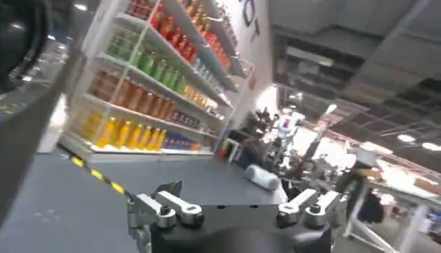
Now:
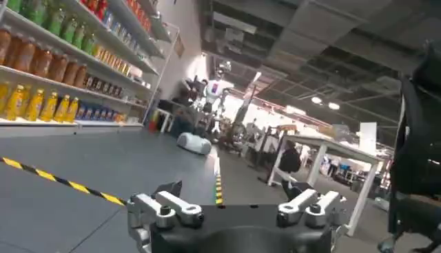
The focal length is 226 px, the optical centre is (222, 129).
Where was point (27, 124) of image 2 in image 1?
[127, 152]
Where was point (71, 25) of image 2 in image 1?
[168, 71]
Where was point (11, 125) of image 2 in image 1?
[117, 153]
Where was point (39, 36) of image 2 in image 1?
[145, 81]
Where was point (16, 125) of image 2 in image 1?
[120, 153]
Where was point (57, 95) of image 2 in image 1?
[151, 128]
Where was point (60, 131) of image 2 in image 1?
[148, 158]
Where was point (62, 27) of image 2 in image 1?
[162, 74]
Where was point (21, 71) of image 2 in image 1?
[129, 109]
